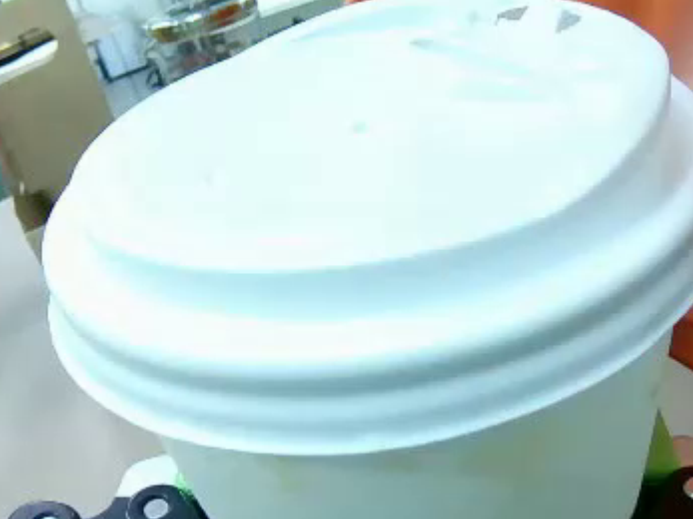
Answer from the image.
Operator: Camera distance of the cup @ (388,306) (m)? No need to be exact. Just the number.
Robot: 0.06
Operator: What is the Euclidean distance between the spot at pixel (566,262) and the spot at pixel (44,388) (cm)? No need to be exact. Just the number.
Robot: 44
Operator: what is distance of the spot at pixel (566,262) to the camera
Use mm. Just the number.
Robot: 64
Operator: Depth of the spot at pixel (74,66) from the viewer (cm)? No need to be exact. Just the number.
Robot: 48
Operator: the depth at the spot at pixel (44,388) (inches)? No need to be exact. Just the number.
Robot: 17
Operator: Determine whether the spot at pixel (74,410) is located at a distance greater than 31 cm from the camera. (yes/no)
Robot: yes
